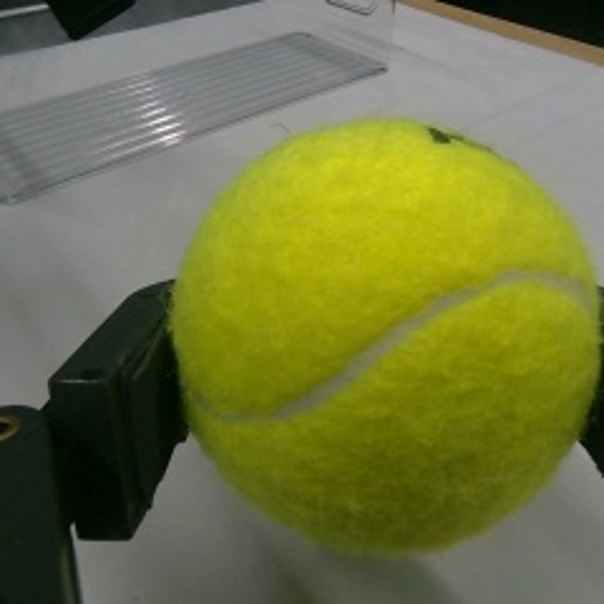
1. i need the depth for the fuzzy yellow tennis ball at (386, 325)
5.3 centimeters.
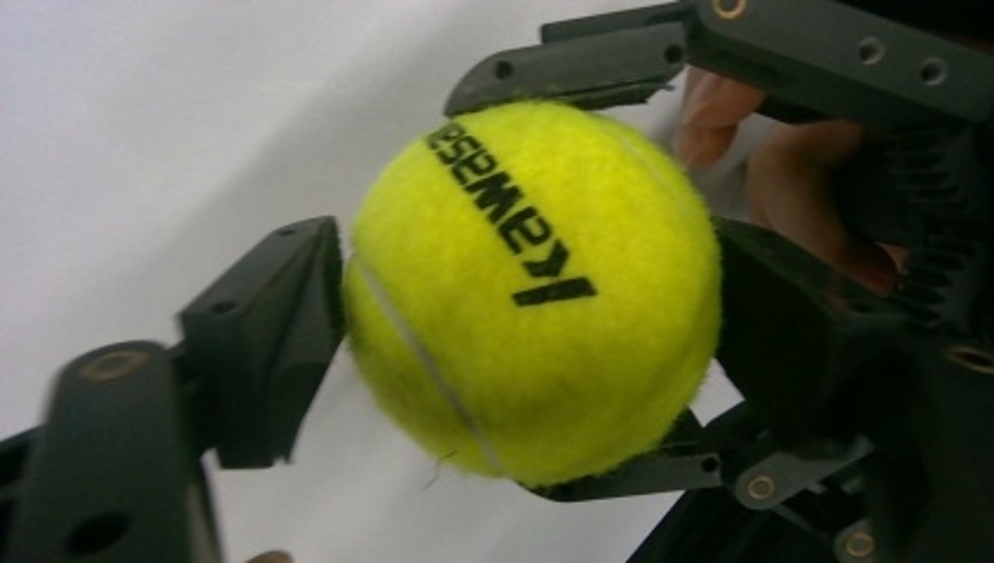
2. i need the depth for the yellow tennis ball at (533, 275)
7.7 centimeters.
